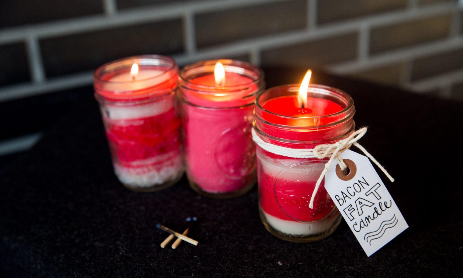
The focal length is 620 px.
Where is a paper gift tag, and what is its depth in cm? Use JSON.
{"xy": [364, 202], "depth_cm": 42.2}
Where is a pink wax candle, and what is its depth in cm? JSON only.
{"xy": [295, 172], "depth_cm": 41.8}
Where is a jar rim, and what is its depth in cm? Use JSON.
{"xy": [309, 89], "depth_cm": 45.5}
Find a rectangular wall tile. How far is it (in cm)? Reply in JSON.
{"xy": [109, 45], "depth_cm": 71.4}
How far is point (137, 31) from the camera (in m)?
0.723
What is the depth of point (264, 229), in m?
0.457
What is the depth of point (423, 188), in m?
0.490
